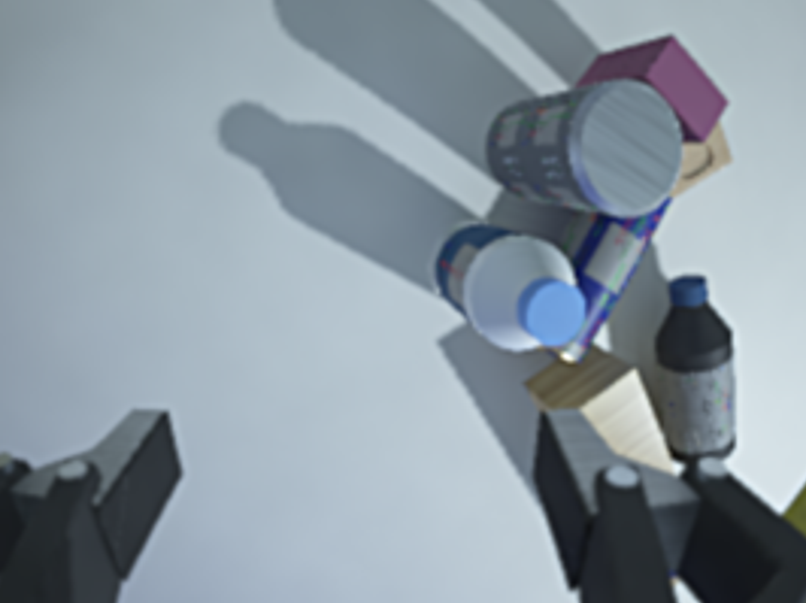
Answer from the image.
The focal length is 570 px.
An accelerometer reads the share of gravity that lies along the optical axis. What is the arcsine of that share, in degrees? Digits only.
72
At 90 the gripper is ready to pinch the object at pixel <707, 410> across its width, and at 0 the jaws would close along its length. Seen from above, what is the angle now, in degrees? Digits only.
73
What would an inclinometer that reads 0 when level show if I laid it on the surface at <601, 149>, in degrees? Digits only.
0
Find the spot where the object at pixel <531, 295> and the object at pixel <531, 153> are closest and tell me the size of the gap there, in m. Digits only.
0.024
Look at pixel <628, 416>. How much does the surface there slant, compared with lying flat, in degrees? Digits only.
0
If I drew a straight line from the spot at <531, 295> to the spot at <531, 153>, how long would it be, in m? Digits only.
0.081
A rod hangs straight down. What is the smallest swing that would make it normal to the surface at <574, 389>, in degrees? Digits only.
89
